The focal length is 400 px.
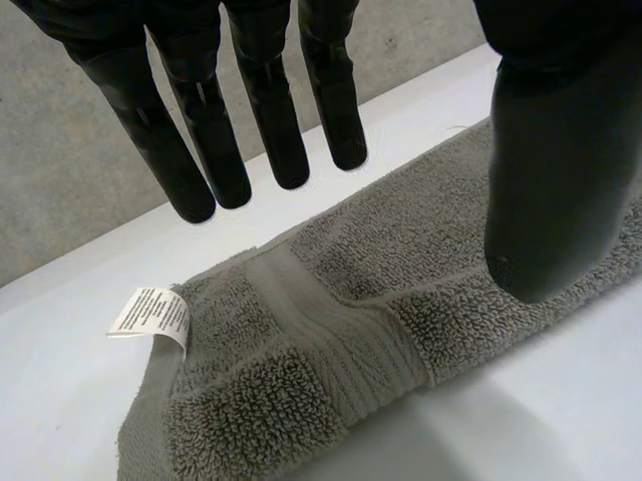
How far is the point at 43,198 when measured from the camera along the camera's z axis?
55.3 cm

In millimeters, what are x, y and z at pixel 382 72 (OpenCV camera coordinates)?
(104, -294, 673)

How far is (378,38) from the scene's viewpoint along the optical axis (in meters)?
0.65

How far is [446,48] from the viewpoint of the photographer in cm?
69.9

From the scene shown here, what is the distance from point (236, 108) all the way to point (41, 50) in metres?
0.25

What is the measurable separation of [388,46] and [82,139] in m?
0.50

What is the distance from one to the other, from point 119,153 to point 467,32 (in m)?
0.63

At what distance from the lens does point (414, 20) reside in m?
0.66

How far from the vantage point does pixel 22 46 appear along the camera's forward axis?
0.49 meters

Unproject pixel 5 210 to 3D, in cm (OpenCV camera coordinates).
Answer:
(-44.0, -4.6, 54.2)

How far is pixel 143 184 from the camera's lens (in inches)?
23.35

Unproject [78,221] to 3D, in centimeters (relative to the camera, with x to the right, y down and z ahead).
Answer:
(-35.9, -3.2, 57.7)

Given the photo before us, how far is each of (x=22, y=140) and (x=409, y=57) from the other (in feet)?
1.99

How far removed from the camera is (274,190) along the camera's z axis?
0.54m

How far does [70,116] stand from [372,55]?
46.8 cm

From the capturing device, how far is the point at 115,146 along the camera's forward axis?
56.4 cm

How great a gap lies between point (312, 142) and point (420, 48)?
27.0 centimetres

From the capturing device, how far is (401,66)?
0.68m
